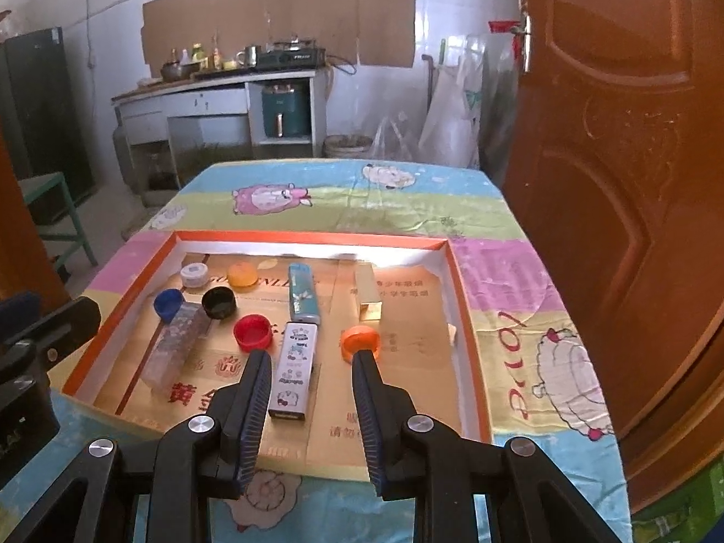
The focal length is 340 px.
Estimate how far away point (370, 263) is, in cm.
34.5
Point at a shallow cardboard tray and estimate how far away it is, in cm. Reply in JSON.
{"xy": [462, 314], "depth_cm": 25.5}
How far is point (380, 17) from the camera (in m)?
1.539
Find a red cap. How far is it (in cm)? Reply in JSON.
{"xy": [253, 332], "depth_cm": 27.1}
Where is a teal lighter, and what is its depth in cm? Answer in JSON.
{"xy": [304, 299], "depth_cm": 28.6}
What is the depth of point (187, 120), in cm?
177.5
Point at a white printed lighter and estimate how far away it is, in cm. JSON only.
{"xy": [294, 370], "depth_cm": 23.2}
